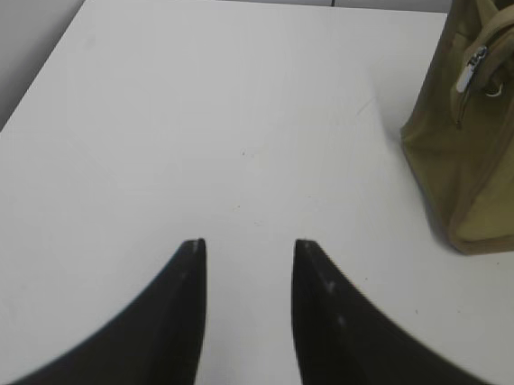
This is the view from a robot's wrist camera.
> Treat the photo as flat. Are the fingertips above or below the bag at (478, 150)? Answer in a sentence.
The fingertips appear below the bag at (478, 150) in the photo.
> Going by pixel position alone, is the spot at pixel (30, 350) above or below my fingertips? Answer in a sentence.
The spot at pixel (30, 350) appears below the fingertips in the photo.
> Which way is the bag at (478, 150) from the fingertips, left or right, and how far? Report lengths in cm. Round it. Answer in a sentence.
To line the gripper up with the bag at (478, 150), it needs to move 19 cm right.
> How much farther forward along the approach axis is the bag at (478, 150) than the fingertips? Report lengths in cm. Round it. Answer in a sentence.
Along the gripper's pointing direction, the bag at (478, 150) lies ahead of the fingertips by 24 cm.
